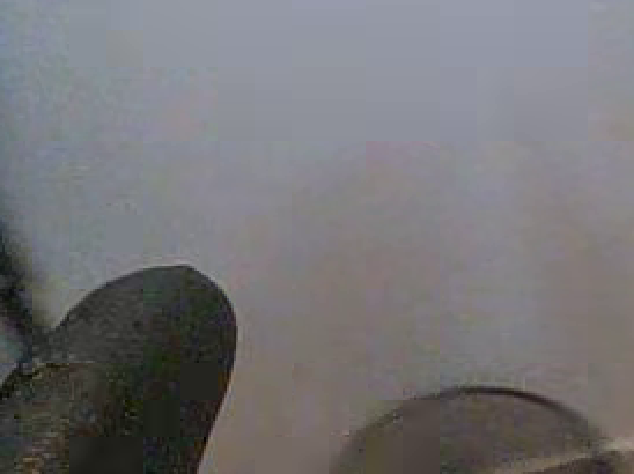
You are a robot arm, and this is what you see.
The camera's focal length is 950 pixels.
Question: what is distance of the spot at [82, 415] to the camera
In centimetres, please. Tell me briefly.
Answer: The spot at [82, 415] lies at roughly 7.2 centimetres from the camera.

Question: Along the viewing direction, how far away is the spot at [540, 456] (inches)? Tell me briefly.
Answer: The spot at [540, 456] has a depth from the camera of 38.3 inches.

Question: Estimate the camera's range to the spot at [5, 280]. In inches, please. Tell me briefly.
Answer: Relative to the camera, the spot at [5, 280] sits at a depth of 30.2 inches.

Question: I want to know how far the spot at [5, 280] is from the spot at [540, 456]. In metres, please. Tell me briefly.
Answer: The straight-line distance between the spot at [5, 280] and the spot at [540, 456] is 0.552 metres.

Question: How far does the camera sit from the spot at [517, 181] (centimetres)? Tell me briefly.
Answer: The spot at [517, 181] lies at roughly 79.4 centimetres from the camera.

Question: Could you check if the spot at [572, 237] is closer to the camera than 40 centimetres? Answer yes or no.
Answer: no

